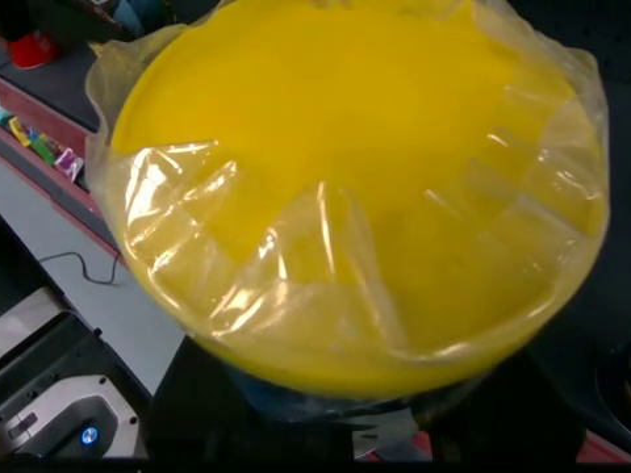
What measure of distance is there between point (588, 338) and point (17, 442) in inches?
19.95

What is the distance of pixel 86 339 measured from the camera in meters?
0.491

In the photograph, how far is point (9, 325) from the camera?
0.477 metres

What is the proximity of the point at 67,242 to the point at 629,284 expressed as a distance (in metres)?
1.713

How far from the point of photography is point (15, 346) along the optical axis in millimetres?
462

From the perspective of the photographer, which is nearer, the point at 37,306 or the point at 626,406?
the point at 626,406

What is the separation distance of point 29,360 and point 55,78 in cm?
35.4

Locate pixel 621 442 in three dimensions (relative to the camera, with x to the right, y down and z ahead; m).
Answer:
(0.166, 0.112, 0.239)

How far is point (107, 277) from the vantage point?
1.475m

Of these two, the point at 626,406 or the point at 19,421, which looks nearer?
the point at 626,406

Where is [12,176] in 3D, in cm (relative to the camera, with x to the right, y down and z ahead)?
(-126.8, -25.0, 175.0)

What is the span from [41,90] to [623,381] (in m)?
0.648

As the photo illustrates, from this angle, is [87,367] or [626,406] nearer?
[626,406]

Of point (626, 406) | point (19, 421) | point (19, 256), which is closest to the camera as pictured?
point (626, 406)

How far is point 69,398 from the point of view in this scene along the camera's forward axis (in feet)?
1.430

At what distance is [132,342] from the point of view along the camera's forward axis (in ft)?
4.446

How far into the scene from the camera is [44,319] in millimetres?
481

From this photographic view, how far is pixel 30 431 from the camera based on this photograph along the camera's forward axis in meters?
0.420

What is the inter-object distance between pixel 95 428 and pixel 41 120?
1.227ft

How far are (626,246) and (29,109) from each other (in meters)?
0.644

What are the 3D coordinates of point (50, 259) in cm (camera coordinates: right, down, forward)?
(-98.1, 8.6, 155.4)

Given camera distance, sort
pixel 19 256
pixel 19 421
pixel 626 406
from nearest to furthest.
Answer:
pixel 626 406, pixel 19 421, pixel 19 256

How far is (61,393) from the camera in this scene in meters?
0.440
